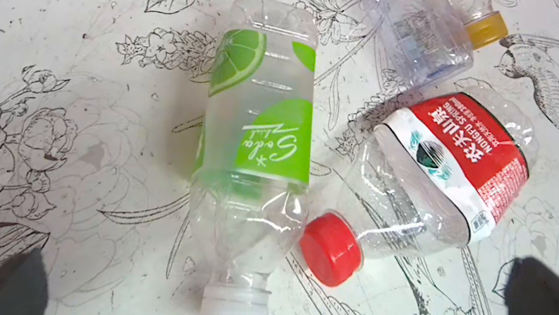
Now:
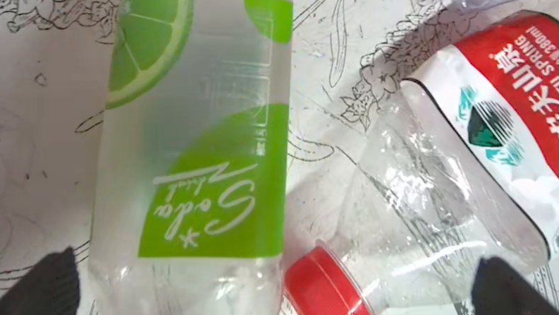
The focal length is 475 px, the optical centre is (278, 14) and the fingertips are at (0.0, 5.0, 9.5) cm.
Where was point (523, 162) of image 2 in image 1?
[451, 177]
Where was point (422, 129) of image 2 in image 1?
[388, 156]
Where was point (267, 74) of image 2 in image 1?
[305, 87]
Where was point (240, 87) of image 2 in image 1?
[290, 87]
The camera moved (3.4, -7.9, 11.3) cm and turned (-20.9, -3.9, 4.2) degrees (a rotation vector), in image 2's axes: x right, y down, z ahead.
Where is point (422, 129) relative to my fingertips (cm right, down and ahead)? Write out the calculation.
Match in image 1: (388, 156)
Lens distortion: small
Without the rotation = (388, 156) rotated by (20.9, 3.9, -4.2) degrees = (422, -30)
Shift in y = -30 - 129 = -159 px
Pixels from centre = -30 - 14 = -44 px
Depth = (focal length * move down - pixels from centre * move ahead) / shift = (475 * (-7.9) - (-44) * 11.3) / (-159) = (-3752.5 - (-497.2)) / (-159) = -3255.3 / (-159) = 20.5 cm
Right of the camera ~ 6.2 cm
Down from the camera ~ 4.6 cm
From the fingertips = (right, down, depth) - fingertips = (6.2, 4.6, 20.5) - (0.0, 5.0, 9.5) = (6.2, -0.4, 11.0) cm
Would closing now pinch that exact spot? no
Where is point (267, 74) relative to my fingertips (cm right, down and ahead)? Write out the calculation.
Match in image 1: (305, 87)
Lens distortion: small
Without the rotation = (305, 87) rotated by (20.9, 3.9, -4.2) degrees = (337, -92)
Shift in y = -92 - 74 = -166 px
Pixels from centre = -92 - 14 = -106 px
Depth = (focal length * move down - pixels from centre * move ahead) / shift = (475 * (-7.9) - (-106) * 11.3) / (-166) = (-3752.5 - (-1197.8)) / (-166) = -2554.7 / (-166) = 15.4 cm
Right of the camera ~ -0.3 cm
Down from the camera ~ 1.8 cm
From the fingertips = (right, down, depth) - fingertips = (-0.3, 1.8, 15.4) - (0.0, 5.0, 9.5) = (-0.3, -3.2, 5.9) cm
Would closing now pinch that exact spot? no
